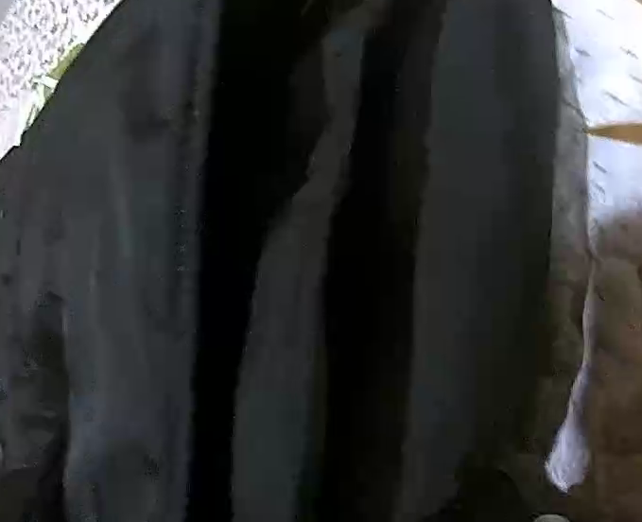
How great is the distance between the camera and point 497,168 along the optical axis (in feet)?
0.37

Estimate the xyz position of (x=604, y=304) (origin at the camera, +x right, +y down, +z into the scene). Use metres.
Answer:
(0.059, 0.009, 0.111)

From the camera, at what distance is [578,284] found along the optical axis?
0.12m

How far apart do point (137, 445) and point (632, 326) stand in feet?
0.32

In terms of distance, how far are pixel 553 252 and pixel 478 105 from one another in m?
0.04

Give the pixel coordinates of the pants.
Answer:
(298,235)

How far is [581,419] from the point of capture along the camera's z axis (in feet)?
0.36

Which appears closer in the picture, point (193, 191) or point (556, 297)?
point (193, 191)

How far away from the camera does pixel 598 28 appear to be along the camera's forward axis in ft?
0.38

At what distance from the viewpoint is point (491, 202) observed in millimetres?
110

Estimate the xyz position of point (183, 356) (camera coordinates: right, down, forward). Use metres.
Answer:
(-0.021, 0.015, 0.088)

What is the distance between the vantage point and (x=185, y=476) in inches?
3.36

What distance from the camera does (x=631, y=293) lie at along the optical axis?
106mm

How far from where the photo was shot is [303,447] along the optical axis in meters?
0.09

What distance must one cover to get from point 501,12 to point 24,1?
70.2 centimetres

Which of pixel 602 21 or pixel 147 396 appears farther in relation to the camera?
pixel 602 21

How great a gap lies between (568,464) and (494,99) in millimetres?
78
